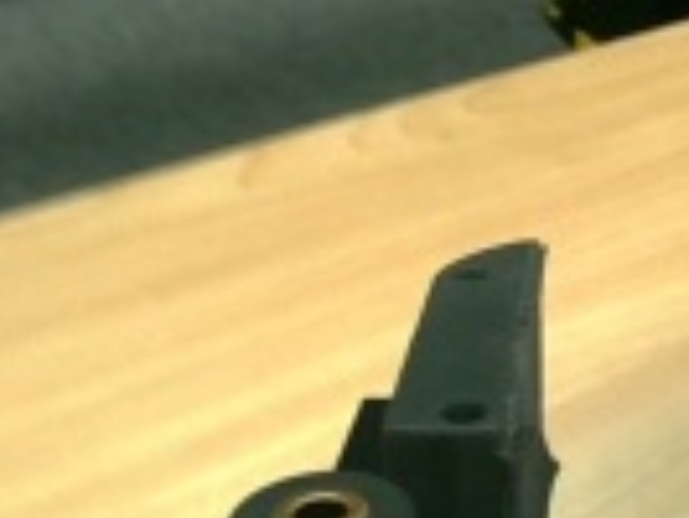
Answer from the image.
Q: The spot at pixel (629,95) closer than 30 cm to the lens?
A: No.
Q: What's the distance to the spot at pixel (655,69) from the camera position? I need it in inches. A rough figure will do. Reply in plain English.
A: The spot at pixel (655,69) appears at a camera distance of 17 in.
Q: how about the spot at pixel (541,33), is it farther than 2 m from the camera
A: No.
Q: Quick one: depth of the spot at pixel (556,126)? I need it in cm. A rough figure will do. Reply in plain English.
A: From the lens, the spot at pixel (556,126) is about 41 cm away.
